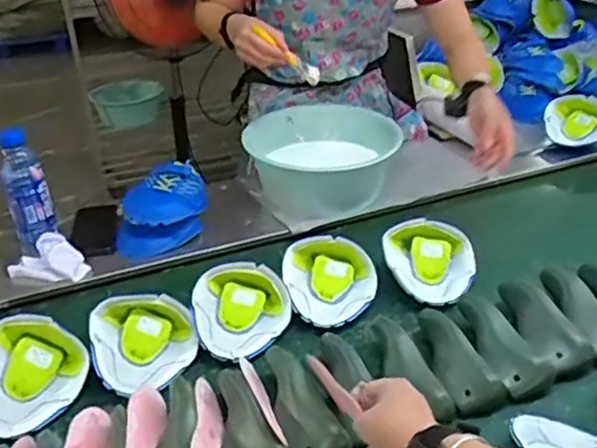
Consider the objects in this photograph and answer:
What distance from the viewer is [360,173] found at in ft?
4.198

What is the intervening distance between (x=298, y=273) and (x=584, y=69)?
1209mm

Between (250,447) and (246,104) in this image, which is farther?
(246,104)

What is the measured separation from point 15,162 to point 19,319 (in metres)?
0.351

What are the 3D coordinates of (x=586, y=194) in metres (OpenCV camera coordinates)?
(0.621, -0.065, 1.376)

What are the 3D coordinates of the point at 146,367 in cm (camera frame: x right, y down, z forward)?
(-21.5, 20.3, 90.3)

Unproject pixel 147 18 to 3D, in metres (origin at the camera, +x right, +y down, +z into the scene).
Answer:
(-0.505, -0.687, 2.136)

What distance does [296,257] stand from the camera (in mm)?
1059

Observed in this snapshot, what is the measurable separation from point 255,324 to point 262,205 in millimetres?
380

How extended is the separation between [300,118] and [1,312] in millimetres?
716

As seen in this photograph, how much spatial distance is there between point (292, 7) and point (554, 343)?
80.5 centimetres

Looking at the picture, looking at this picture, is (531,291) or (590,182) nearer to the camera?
(531,291)

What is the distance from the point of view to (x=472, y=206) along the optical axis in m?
1.398

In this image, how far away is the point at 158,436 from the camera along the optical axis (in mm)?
770

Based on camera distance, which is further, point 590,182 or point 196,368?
point 590,182

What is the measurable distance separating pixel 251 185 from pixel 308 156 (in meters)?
0.140

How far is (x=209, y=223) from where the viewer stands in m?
1.263

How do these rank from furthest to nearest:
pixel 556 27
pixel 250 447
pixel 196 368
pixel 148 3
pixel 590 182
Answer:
pixel 148 3
pixel 556 27
pixel 590 182
pixel 196 368
pixel 250 447

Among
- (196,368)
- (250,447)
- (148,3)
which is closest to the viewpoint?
(250,447)

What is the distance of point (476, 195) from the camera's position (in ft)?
4.619

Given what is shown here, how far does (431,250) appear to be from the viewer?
1.082 meters

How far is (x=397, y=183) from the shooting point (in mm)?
1434

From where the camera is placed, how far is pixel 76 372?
905 mm
